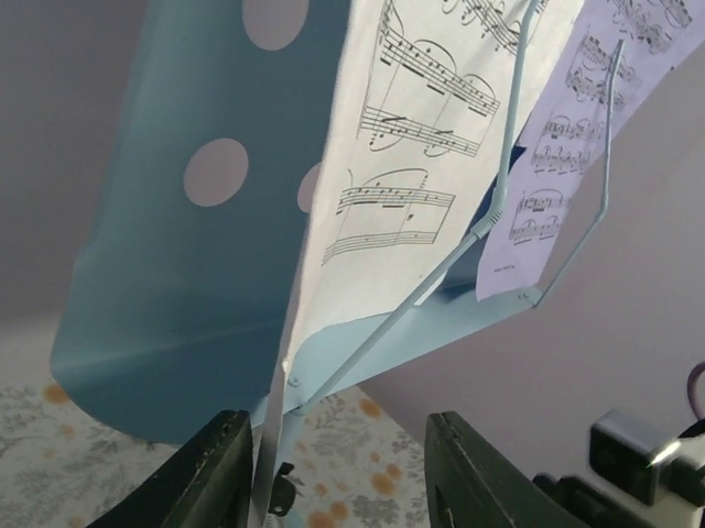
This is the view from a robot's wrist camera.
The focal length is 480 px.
> Say the depth of the surface at (283,95).
12.8 cm.
> Report the depth value at the surface at (522,87).
22.5 cm.
> Which one's nearer, the surface at (56,41) or the surface at (53,407)?
The surface at (56,41).
> farther from camera: the surface at (239,158) than the surface at (216,350)? (Y/N)
N.
> Guess how far the surface at (4,213) is from the lens.
49.0 cm.
